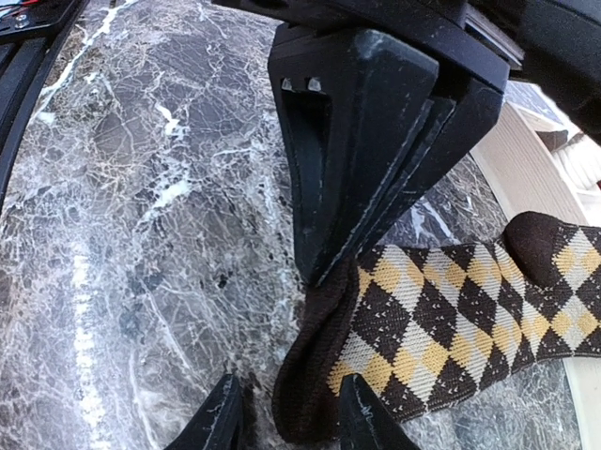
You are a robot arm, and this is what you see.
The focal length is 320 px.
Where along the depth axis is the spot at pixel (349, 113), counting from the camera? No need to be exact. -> The camera is separated from the spot at pixel (349, 113) by 64 millimetres.
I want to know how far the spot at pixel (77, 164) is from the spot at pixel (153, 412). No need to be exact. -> The direct distance between the spot at pixel (77, 164) and the spot at pixel (153, 412) works out to 111 millimetres.
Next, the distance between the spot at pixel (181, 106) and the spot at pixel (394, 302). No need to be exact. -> The actual distance between the spot at pixel (181, 106) and the spot at pixel (394, 302) is close to 146 millimetres.
